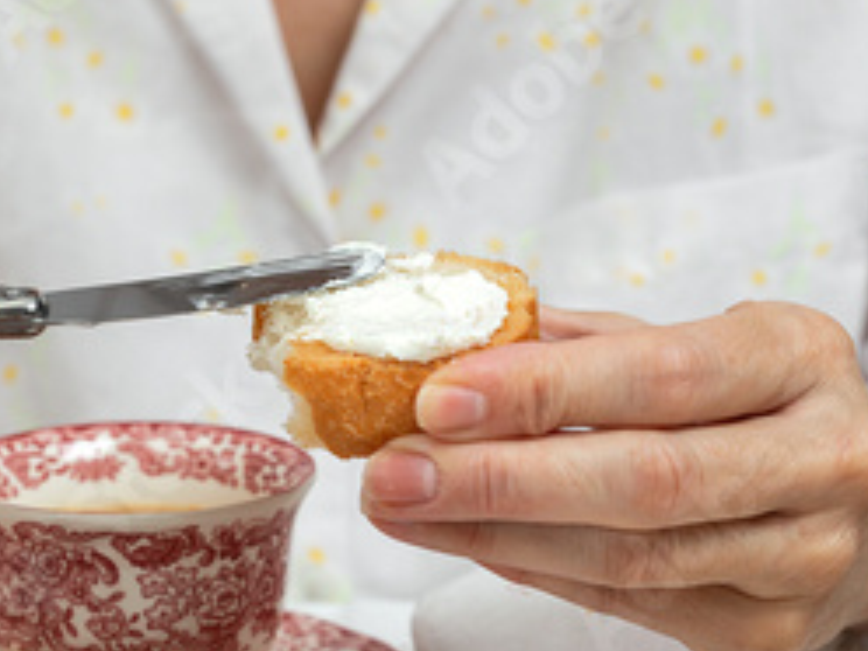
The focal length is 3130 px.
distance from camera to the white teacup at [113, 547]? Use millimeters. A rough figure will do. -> 762
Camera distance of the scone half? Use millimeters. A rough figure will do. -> 749
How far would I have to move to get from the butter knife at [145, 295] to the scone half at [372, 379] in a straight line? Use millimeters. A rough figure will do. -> 60
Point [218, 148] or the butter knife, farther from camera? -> point [218, 148]
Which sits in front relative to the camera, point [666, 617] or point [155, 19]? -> point [666, 617]
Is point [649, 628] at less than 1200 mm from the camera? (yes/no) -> Yes.
